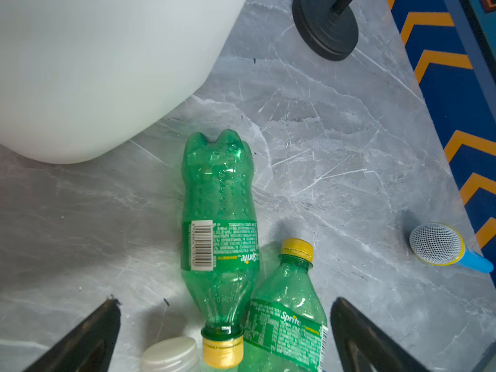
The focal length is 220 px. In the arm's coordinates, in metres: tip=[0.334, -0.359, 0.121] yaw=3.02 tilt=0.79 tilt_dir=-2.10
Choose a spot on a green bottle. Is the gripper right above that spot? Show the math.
Green bottle: pixel (220, 252)
Going straight down, the gripper lands at: (190, 288)
Gap right in the picture ≈ 0.014 m
Gap up in the picture ≈ 0.022 m
Picture right, in the arm's axes = (cos(yaw), sin(yaw)) = (cos(3.02), sin(3.02)) = (-0.993, 0.121)
Picture up, in the arm's axes = (-sin(yaw), cos(yaw)) = (-0.121, -0.993)
Move = gap right · picture right + gap up · picture up = 0.014 · (-0.993, 0.121) + 0.022 · (-0.121, -0.993) = (-0.017, -0.020) m
Goal = tip + move = (0.334, -0.359) + (-0.017, -0.020) = (0.317, -0.379) m
Length of the move = √((-0.017)² + (-0.020)²) = 0.026 m
Lined up (within 0.02 m)? 0.026 ≥ 0.02, so no
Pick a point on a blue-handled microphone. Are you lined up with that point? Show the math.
Blue-handled microphone: pixel (437, 243)
Going straight down, the gripper lands at: (190, 288)
Gap right in the picture ≈ 0.305 m
Gap up in the picture ≈ 0.028 m
Picture right, in the arm's axes = (cos(yaw), sin(yaw)) = (cos(3.02), sin(3.02)) = (-0.993, 0.121)
Picture up, in the arm's axes = (-sin(yaw), cos(yaw)) = (-0.121, -0.993)
Move = gap right · picture right + gap up · picture up = 0.305 · (-0.993, 0.121) + 0.028 · (-0.121, -0.993) = (-0.306, 0.009) m
Goal = tip + move = (0.334, -0.359) + (-0.306, 0.009) = (0.028, -0.350) m
Length of the move = √((-0.306)² + 0.009²) = 0.306 m
Lined up (within 0.02 m)? 0.306 ≥ 0.02, so no
